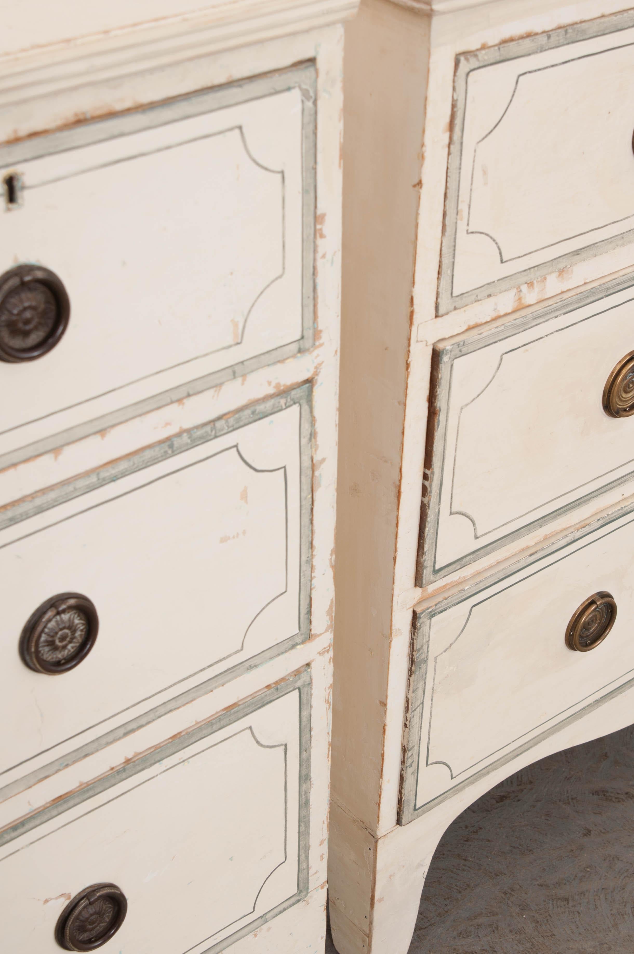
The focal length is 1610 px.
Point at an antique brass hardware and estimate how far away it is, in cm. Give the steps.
Position in the image: (59, 634)
Opposite edges: (29, 668), (89, 600)
Size in pixels = √((89 - 29)² + (668 - 600)²) = 91 px
Real size ≈ 5.3 cm
Distance = focal length · real size / size in pixels = 1610 · 5.3 / 91 = 93.8 cm
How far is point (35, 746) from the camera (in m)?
0.974
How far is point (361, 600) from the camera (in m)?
1.177
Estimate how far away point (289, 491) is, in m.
1.027
